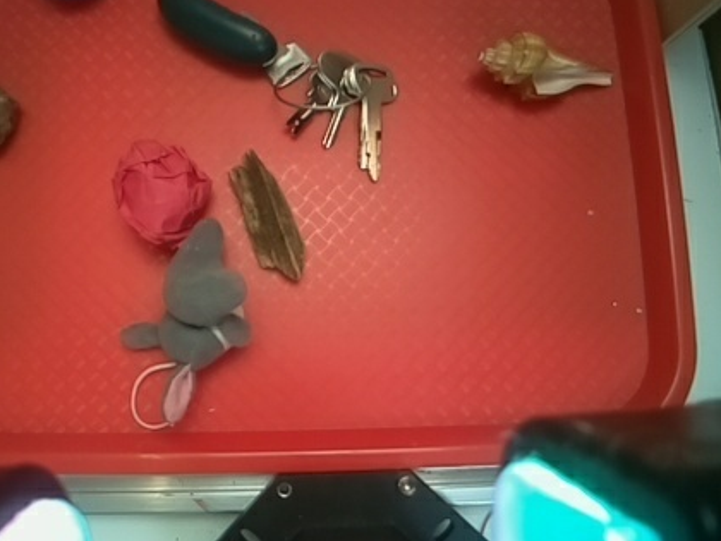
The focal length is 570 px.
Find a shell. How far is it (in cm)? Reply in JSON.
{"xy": [543, 66], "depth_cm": 28.9}
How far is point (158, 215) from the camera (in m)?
0.277
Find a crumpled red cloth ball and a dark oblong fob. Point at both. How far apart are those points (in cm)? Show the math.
Crumpled red cloth ball: pixel (158, 194), depth ≈ 27.7 cm
Dark oblong fob: pixel (218, 23), depth ≈ 29.2 cm
Difference in the image plane ≈ 9.7 cm
Depth difference = 29.2 - 27.7 = 1.5 cm
Total distance = sqrt(difference in the image plane^2 + depth difference^2) = sqrt(9.7^2 + 1.5^2) = 9.8 cm
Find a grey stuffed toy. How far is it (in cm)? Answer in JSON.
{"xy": [194, 304], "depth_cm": 27.3}
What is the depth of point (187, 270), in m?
0.279
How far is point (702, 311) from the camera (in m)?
0.304
